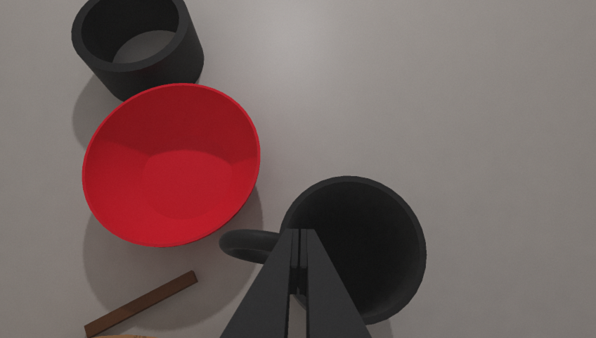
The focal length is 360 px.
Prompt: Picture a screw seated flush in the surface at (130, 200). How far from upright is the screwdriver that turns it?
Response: 43 deg

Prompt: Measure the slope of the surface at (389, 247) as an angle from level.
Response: 90 deg

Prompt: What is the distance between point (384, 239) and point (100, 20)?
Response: 28.7 centimetres

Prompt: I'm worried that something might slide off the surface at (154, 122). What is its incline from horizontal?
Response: 49 deg

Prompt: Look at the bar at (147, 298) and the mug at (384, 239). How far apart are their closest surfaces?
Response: 4.5 centimetres

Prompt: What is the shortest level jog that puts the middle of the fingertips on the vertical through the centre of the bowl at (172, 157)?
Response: 11.9 centimetres

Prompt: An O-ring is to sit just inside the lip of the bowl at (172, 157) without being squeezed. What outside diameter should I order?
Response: 11.9 centimetres

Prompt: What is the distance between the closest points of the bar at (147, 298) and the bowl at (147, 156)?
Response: 2.3 centimetres

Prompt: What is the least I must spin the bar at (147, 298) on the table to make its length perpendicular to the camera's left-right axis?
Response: 63 deg

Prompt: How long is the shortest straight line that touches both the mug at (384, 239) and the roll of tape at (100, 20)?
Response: 14.6 centimetres

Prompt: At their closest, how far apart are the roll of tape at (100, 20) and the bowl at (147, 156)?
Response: 1.1 centimetres

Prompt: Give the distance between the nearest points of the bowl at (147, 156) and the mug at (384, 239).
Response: 1.6 centimetres

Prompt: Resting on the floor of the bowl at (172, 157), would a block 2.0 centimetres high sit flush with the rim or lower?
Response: Yes

